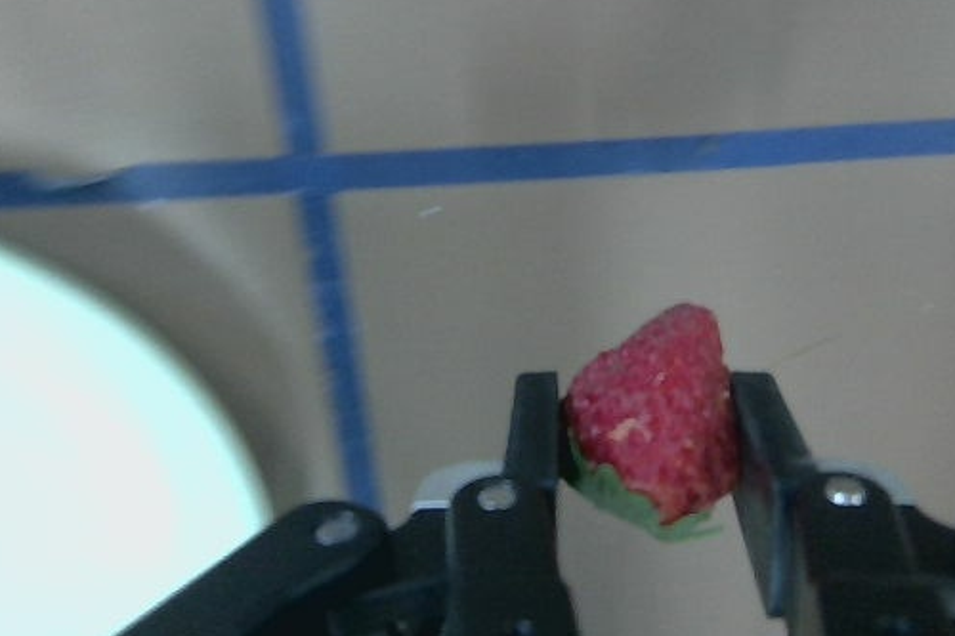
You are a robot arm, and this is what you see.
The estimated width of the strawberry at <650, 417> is 0.026 m.
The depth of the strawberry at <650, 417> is 0.134 m.
